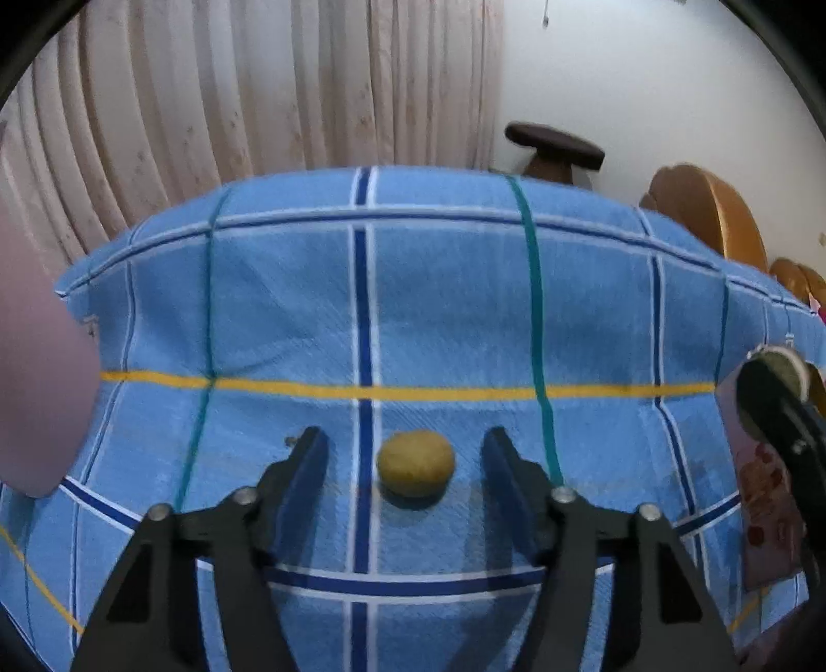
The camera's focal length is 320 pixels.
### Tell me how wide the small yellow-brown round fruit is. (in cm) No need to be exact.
3 centimetres.

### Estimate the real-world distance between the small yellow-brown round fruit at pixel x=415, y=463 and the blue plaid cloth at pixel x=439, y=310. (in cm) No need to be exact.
7 centimetres.

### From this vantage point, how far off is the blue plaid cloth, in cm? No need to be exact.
13 centimetres.

